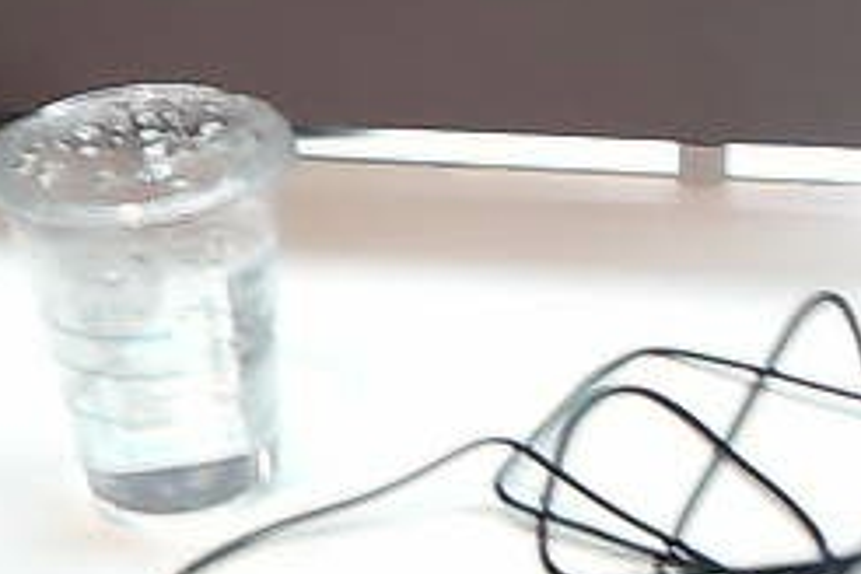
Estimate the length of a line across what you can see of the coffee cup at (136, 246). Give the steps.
Physical size: about 13.7 cm
Endpoints: (136, 85), (136, 512)
Size in the image = 512 - 85 = 427 px
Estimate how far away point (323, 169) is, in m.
0.760
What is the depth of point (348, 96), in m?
0.733
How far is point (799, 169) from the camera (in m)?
0.727
